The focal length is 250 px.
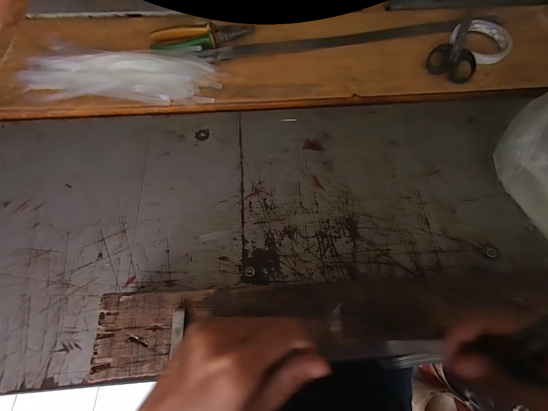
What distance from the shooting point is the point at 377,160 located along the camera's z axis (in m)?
0.35

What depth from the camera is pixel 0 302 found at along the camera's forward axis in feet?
0.90

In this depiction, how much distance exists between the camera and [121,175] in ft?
1.12

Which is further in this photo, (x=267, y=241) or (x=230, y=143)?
(x=230, y=143)

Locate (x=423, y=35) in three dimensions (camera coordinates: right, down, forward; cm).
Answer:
(26.0, -29.7, 43.0)

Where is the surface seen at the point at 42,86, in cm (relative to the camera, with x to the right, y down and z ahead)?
(-35.2, -18.1, 37.6)

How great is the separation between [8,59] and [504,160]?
2.473 feet

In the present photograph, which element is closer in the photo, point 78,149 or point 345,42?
point 78,149

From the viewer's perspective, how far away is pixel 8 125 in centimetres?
36.6

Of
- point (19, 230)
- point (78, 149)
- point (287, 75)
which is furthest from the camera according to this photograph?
point (287, 75)

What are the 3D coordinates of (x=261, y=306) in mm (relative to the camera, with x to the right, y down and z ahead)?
(-12, 96, 235)

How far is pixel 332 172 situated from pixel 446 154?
170 millimetres

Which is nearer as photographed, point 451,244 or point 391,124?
point 451,244

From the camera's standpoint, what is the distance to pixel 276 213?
0.33 metres

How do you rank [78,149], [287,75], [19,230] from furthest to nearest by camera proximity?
1. [287,75]
2. [78,149]
3. [19,230]

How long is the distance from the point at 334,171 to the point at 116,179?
0.30 metres

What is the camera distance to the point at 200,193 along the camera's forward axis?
335 millimetres

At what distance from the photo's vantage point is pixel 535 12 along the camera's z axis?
50.2 centimetres

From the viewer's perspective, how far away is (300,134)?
0.37m

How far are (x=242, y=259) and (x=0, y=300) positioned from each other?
0.27 m

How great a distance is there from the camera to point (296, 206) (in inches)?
12.93

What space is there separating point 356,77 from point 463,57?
0.18 m

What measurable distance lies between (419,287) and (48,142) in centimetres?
51.9
